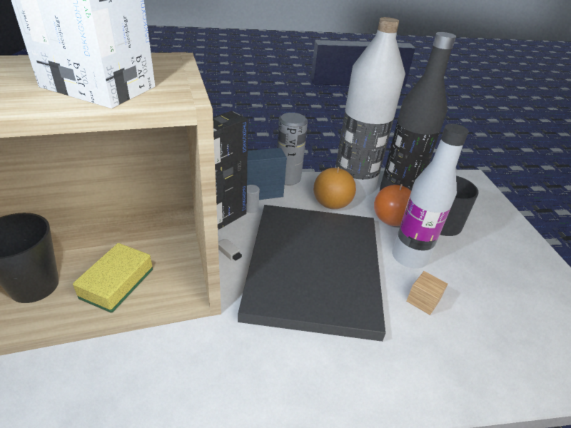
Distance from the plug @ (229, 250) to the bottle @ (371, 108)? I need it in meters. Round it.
0.33

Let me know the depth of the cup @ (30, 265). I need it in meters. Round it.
0.49

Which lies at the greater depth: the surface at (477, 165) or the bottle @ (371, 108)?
surface at (477, 165)

